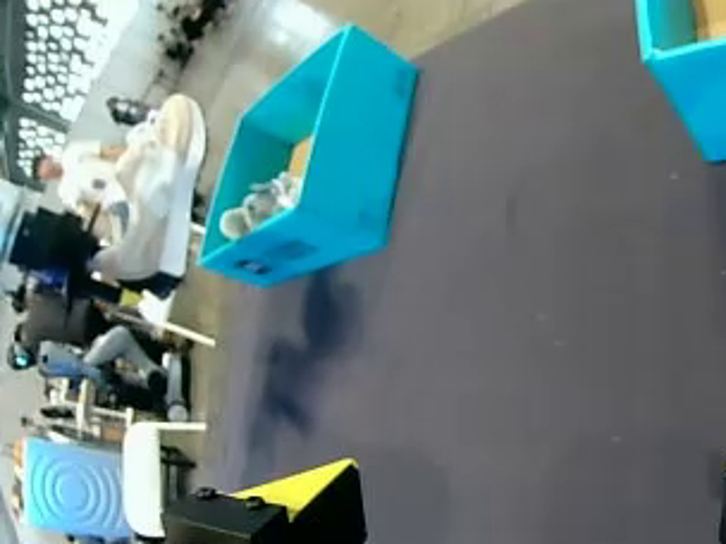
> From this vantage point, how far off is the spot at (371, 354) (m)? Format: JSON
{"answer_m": 0.616}
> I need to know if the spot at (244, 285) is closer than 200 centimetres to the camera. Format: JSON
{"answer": true}
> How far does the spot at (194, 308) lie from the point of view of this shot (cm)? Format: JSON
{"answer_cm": 391.1}
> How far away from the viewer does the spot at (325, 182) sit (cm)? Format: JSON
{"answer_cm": 60.6}
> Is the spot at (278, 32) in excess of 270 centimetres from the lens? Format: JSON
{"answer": true}
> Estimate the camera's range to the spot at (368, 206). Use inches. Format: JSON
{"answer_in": 25.4}
